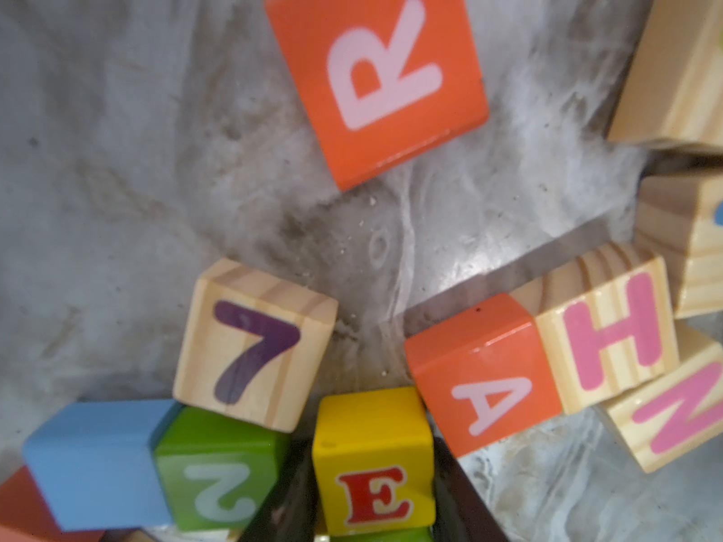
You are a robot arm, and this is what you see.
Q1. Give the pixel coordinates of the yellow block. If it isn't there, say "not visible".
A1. column 373, row 461

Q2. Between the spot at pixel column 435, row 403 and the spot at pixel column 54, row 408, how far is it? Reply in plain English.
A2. It comes to 10.6 centimetres.

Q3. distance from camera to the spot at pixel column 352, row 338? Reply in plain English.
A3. The depth is 8.3 centimetres.

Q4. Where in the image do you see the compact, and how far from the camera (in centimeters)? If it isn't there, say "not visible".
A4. not visible

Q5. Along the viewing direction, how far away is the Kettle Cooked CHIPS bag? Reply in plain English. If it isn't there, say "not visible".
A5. not visible

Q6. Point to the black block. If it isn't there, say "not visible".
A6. not visible

